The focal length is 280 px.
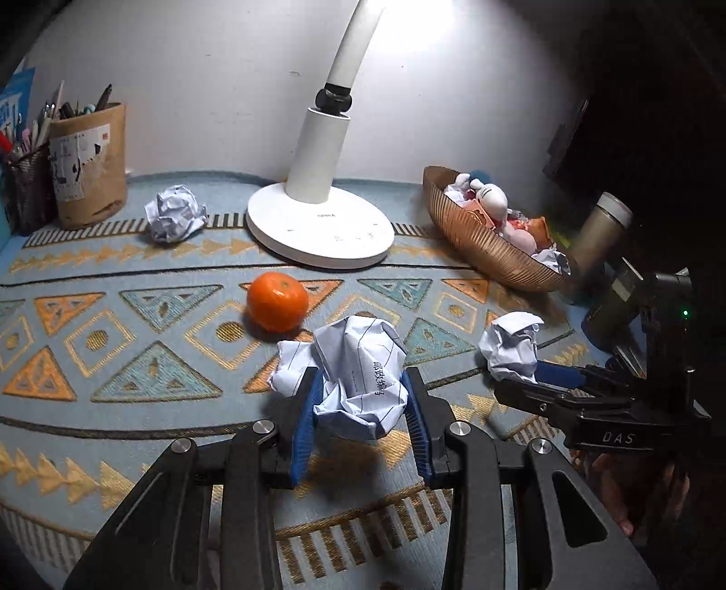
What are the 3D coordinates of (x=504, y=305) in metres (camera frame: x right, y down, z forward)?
(0.173, 0.004, 0.301)

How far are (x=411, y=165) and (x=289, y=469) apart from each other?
1.389 ft

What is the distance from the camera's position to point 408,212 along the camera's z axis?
395 mm

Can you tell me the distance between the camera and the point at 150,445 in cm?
9.9

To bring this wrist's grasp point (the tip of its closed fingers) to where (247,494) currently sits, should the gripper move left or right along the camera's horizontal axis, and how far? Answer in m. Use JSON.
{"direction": "left", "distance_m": 0.025}

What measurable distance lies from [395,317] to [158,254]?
211 millimetres

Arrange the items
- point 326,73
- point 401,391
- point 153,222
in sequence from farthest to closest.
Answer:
point 326,73 > point 153,222 > point 401,391

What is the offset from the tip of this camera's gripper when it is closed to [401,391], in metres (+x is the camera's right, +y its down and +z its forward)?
(0.016, 0.000, -0.028)

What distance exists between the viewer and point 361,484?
12.5cm

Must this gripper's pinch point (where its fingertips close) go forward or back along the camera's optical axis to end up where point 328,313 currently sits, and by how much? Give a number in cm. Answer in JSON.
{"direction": "forward", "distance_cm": 7.6}

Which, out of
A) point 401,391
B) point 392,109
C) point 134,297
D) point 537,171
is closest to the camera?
point 401,391

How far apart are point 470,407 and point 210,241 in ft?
0.838

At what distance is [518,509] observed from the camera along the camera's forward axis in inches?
2.07

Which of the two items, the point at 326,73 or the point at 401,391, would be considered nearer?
the point at 401,391

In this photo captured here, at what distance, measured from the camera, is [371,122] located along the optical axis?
316mm

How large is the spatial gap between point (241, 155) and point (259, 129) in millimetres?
40

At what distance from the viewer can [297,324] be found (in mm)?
174

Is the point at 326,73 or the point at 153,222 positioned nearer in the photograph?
the point at 153,222

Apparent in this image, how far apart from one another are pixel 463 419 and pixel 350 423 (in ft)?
0.384

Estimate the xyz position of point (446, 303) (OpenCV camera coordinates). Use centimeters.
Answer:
(8.5, 0.2, 26.3)

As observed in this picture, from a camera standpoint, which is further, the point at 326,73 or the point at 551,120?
the point at 551,120

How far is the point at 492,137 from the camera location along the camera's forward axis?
0.384m

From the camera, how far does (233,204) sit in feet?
0.898

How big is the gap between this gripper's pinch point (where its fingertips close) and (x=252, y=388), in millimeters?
65

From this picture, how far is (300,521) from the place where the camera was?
101 millimetres

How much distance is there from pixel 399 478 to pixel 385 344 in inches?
3.38

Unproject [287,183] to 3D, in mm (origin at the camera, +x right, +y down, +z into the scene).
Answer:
(-80, -132, 282)
